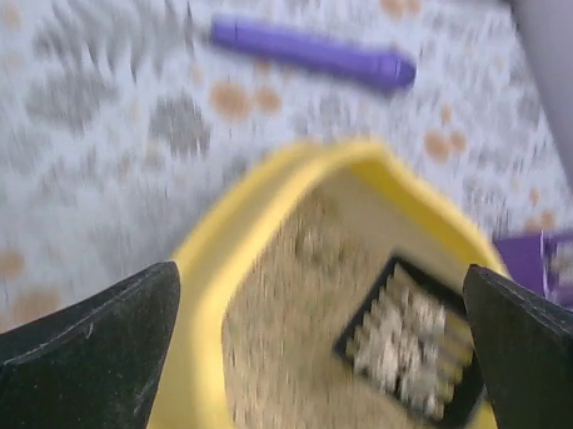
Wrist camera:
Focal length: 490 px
[INFO] tool tip to the black slotted scoop: 23.7cm
